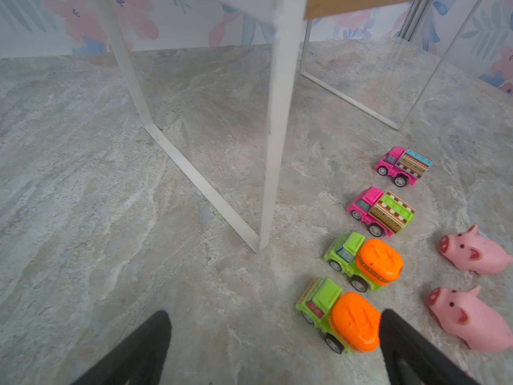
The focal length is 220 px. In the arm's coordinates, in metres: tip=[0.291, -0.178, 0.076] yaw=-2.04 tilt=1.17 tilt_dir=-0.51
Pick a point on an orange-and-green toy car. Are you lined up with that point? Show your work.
Orange-and-green toy car: pixel (345, 316)
Going straight down, the gripper lands at: (263, 347)
Error right in the image ~ 0.047 m
Error up in the image ~ 0.011 m
Image right, in the arm's axes = (cos(yaw), sin(yaw)) = (cos(-2.04), sin(-2.04)) = (-0.452, -0.892)
Image up, in the arm's axes = (-sin(yaw), cos(yaw)) = (0.892, -0.452)
Move = error right * image right + error up * image up = 0.047 * (-0.452, -0.892) + 0.011 * (0.892, -0.452) = (-0.011, -0.047) m
New position = tip + move = (0.291, -0.178) + (-0.011, -0.047) = (0.280, -0.225) m
Distance to move = sqrt((-0.011)**2 + (-0.047)**2) = 0.048 m
Lined up (within 0.02 m)? 0.048 >= 0.02, so no
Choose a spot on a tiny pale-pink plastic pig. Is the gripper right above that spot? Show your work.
Tiny pale-pink plastic pig: pixel (466, 317)
Going straight down, the gripper lands at: (263, 347)
Error right in the image ~ 0.143 m
Error up in the image ~ 0.014 m
Image right, in the arm's axes = (cos(yaw), sin(yaw)) = (cos(-2.04), sin(-2.04)) = (-0.452, -0.892)
Image up, in the arm's axes = (-sin(yaw), cos(yaw)) = (0.892, -0.452)
Move = error right * image right + error up * image up = 0.143 * (-0.452, -0.892) + 0.014 * (0.892, -0.452) = (-0.052, -0.134) m
New position = tip + move = (0.291, -0.178) + (-0.052, -0.134) = (0.239, -0.312) m
Distance to move = sqrt((-0.052)**2 + (-0.134)**2) = 0.144 m
Lined up (within 0.02 m)? 0.144 >= 0.02, so no
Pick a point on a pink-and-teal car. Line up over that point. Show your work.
Pink-and-teal car: pixel (402, 163)
Going straight down, the gripper lands at: (263, 347)
Error right in the image ~ 0.152 m
Error up in the image ~ 0.160 m
Image right, in the arm's axes = (cos(yaw), sin(yaw)) = (cos(-2.04), sin(-2.04)) = (-0.452, -0.892)
Image up, in the arm's axes = (-sin(yaw), cos(yaw)) = (0.892, -0.452)
Move = error right * image right + error up * image up = 0.152 * (-0.452, -0.892) + 0.160 * (0.892, -0.452) = (0.074, -0.208) m
New position = tip + move = (0.291, -0.178) + (0.074, -0.208) = (0.365, -0.386) m
Distance to move = sqrt(0.074**2 + (-0.208)**2) = 0.221 m
Already lined up (within 0.02 m)? 0.221 >= 0.02, so no
